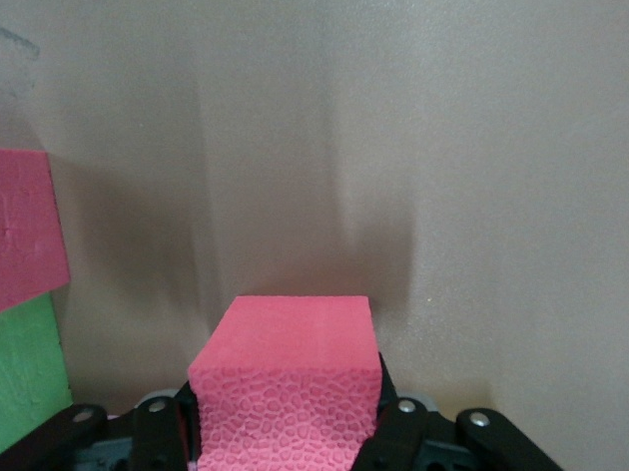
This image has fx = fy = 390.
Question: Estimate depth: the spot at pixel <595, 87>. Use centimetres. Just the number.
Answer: 15.0

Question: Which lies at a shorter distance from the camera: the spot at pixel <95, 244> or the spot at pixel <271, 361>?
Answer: spot at pixel <271, 361>

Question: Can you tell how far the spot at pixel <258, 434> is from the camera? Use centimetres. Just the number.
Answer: 12.1

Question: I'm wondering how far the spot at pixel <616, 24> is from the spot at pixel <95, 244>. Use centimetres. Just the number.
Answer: 23.2

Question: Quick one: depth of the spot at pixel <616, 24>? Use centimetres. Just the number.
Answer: 14.6

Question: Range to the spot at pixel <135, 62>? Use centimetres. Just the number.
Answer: 15.9

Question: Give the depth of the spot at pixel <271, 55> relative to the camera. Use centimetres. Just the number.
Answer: 15.5

